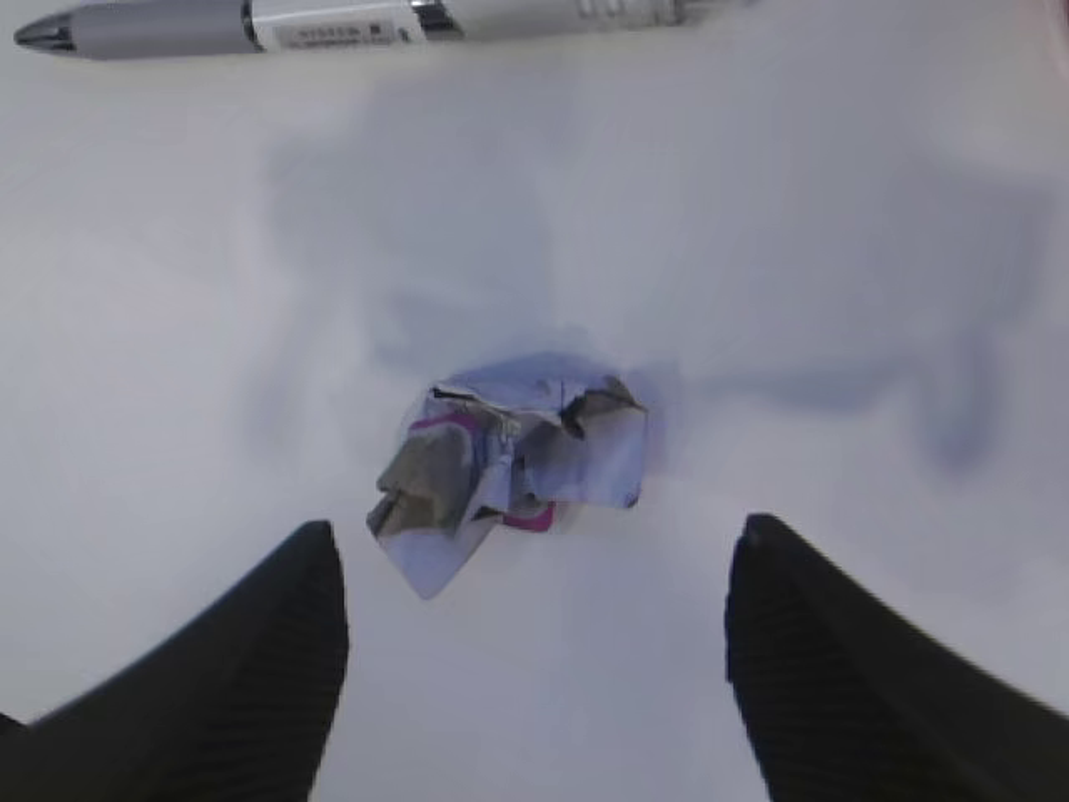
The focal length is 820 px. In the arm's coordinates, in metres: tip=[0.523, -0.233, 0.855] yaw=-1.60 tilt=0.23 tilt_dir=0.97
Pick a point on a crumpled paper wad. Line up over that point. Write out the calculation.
Crumpled paper wad: pixel (503, 470)
Spot straight below the gripper: (565, 439)
Offset right in the image ≈ -0.011 m
Offset up in the image ≈ -0.004 m
Image right, in the arm's axes = (cos(yaw), sin(yaw)) = (cos(-1.60), sin(-1.60)) = (-0.029, -1.000)
Image up, in the arm's axes = (-sin(yaw), cos(yaw)) = (1.000, -0.029)
Move = offset right * image right + offset up * image up = -0.011 * (-0.029, -1.000) + (-0.004) * (1.000, -0.029) = (-0.004, 0.011) m
Target = tip + move = (0.523, -0.233) + (-0.004, 0.011) = (0.519, -0.222) m
Distance to move = sqrt((-0.004)^2 + 0.011^2) = 0.012 m
Lined up before the move (within 0.02 m)? 0.012 < 0.02, so yes
